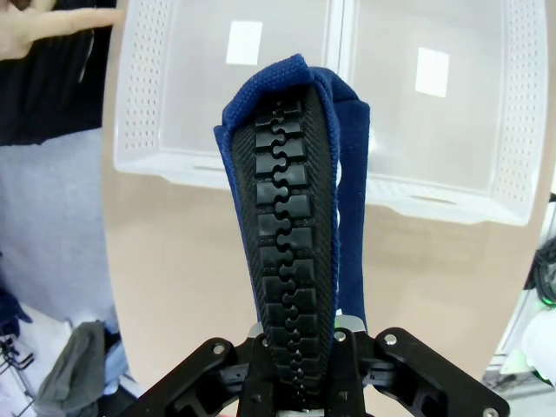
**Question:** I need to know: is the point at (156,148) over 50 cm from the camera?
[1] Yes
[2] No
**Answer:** 2

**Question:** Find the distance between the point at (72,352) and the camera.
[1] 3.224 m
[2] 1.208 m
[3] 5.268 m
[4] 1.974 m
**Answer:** 2

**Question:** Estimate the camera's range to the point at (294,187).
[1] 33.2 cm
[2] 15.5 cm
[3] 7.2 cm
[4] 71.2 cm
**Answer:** 3

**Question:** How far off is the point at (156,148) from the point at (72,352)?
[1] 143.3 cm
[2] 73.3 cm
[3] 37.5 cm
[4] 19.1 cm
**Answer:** 1

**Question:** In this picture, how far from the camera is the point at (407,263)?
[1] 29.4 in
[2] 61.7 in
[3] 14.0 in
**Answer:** 3

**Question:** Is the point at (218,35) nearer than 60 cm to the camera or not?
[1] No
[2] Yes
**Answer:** 2

